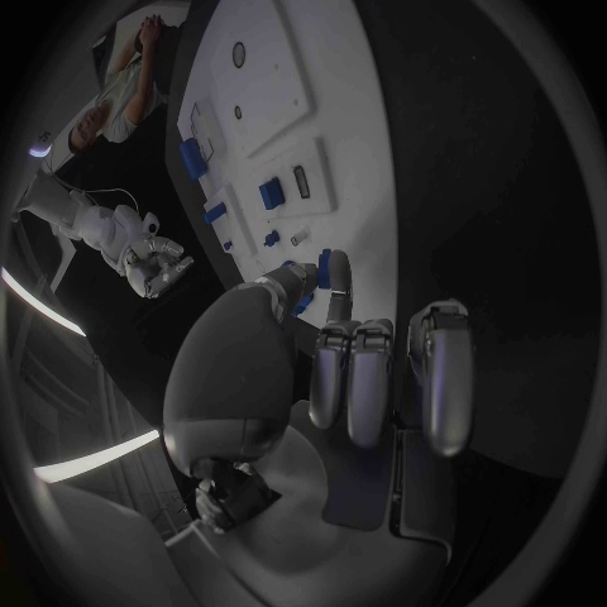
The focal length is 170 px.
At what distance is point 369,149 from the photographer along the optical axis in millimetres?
94

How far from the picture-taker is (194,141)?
0.699ft

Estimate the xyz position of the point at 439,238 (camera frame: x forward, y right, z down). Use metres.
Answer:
(0.097, 0.096, -0.038)

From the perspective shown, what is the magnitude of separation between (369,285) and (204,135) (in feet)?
0.892

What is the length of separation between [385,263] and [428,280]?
0.128 ft

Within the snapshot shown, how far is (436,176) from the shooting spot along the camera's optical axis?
7.8 cm

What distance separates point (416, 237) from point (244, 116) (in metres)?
0.187

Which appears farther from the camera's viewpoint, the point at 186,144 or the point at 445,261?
the point at 186,144

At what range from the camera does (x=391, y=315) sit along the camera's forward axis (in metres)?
0.161

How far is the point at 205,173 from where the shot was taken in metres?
0.265

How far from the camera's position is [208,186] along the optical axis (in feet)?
0.946

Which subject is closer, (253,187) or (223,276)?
(253,187)

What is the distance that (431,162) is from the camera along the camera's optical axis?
0.076 meters

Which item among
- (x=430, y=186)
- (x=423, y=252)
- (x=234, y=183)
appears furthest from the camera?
(x=234, y=183)

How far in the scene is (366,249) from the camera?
0.473 feet

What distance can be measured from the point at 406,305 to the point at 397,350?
0.197 ft

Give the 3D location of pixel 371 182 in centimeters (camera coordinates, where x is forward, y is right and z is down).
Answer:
(10.7, 4.8, -7.0)

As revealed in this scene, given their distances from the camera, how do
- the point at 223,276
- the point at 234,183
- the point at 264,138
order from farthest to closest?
the point at 223,276
the point at 234,183
the point at 264,138

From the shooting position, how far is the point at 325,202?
0.136m

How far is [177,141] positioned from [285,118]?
416mm

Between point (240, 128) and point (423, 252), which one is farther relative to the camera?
point (240, 128)

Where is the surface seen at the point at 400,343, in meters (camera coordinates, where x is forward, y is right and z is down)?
(0.178, 0.109, 0.037)

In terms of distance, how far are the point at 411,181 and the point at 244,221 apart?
0.245 m
